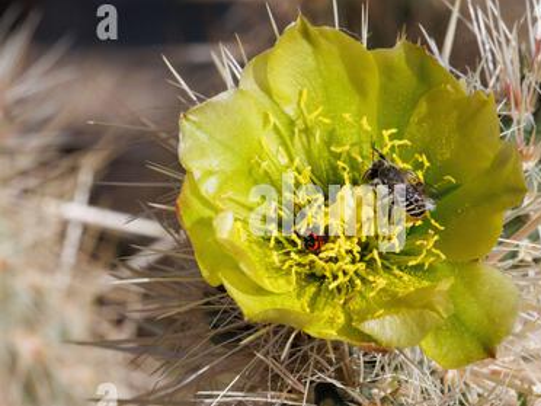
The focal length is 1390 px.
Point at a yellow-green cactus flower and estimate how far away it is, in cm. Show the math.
Position in the image: (338, 146)
Edges: (218, 96), (515, 315)
Size in the image = sqrt((515 - 218)**2 + (315 - 96)**2) = 369 px
Physical size ~ 5.0 cm
Distance from the camera = focal length * physical size / size in the image = 1390 * 5.0 / 369 = 18.8 cm
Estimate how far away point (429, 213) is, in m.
0.19
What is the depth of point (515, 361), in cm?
20.2
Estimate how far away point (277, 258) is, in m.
0.19
